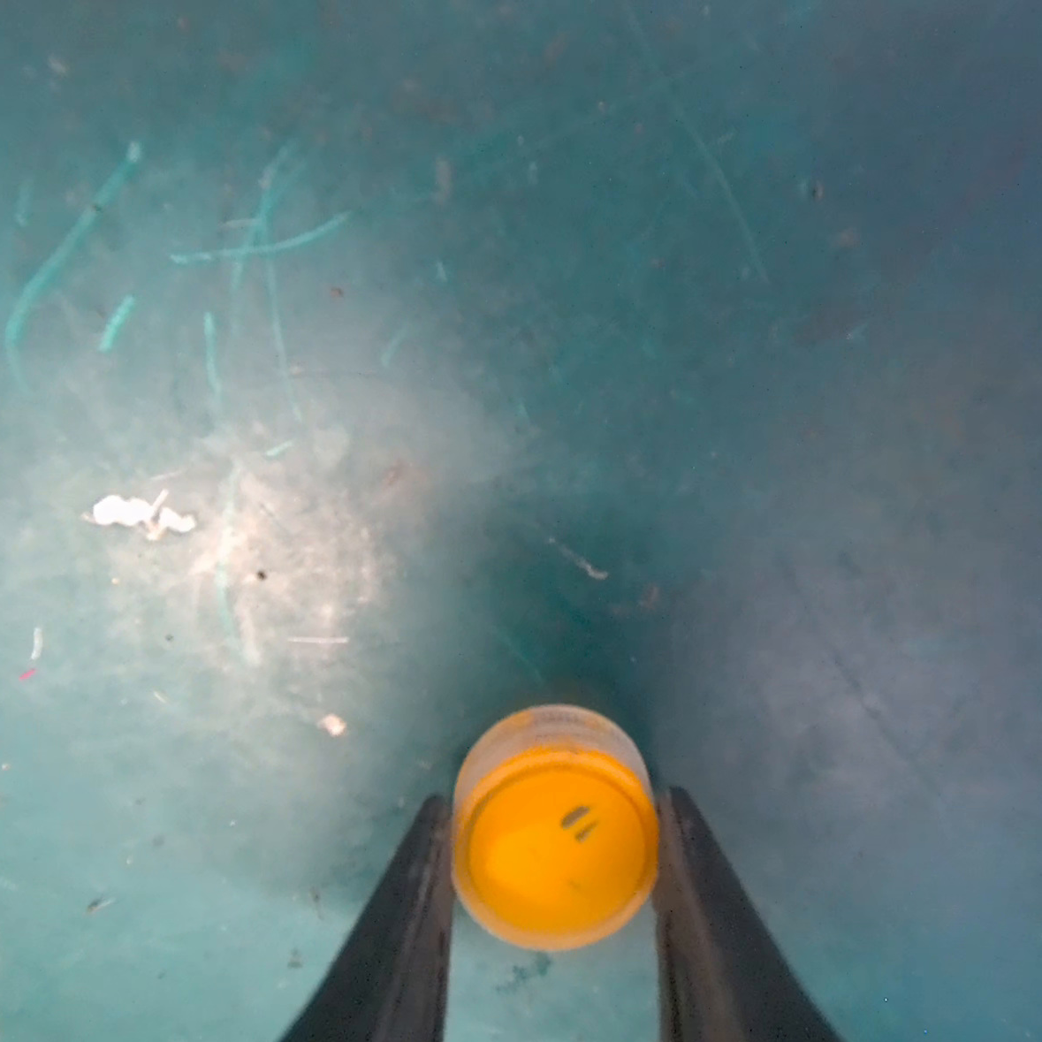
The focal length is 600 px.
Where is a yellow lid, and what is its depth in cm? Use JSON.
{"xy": [556, 826], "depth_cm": 8.7}
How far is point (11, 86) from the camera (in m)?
0.08
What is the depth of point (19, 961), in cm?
10.4
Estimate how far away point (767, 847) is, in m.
0.11
